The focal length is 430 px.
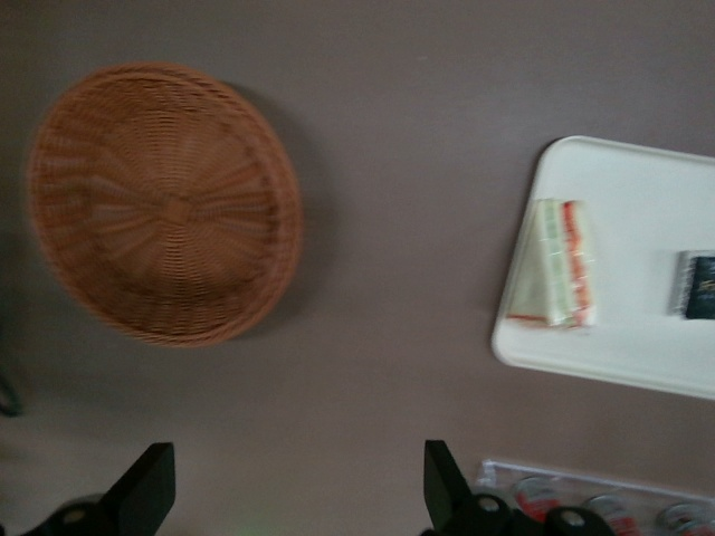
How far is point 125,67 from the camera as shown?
1.343 feet

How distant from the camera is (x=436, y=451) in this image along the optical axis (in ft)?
0.43

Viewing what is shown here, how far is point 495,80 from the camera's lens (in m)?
0.45

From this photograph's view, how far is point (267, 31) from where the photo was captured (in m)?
0.45

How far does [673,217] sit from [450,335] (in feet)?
0.90

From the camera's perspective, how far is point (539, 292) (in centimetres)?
49.9

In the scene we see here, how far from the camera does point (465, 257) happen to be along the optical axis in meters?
0.50

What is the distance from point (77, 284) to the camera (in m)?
0.48

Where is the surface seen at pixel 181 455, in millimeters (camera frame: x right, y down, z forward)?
(-245, 248, 589)

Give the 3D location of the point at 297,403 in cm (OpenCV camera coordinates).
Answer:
(-8.1, 16.8, 55.8)

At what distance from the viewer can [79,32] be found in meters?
0.46

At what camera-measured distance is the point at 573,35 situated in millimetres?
432

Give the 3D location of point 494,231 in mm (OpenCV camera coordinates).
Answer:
(151, -47, 487)

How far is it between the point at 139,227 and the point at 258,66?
224 millimetres

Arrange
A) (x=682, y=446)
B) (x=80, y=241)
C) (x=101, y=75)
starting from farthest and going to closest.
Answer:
(x=682, y=446) → (x=80, y=241) → (x=101, y=75)

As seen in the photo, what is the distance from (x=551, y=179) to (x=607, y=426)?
1.049 feet

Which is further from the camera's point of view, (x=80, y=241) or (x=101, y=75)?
(x=80, y=241)

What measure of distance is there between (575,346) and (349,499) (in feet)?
1.18

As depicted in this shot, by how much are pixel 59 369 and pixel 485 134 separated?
0.60 m

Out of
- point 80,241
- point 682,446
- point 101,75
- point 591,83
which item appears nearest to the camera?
point 101,75

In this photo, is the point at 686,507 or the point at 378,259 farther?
the point at 686,507

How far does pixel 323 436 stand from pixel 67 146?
44.9 cm
